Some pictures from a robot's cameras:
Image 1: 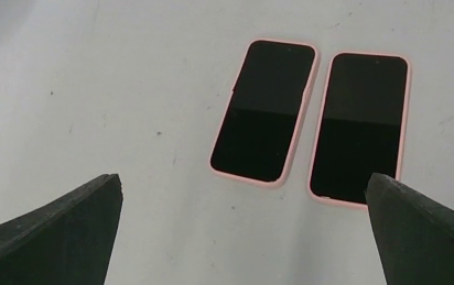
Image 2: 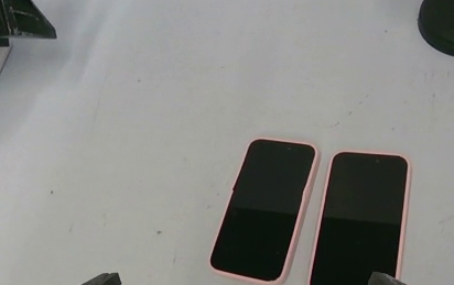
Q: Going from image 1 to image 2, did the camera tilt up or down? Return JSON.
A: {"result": "up"}
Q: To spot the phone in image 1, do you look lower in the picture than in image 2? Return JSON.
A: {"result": "no"}
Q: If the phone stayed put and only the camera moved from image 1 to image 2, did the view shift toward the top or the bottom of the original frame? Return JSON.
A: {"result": "the top"}
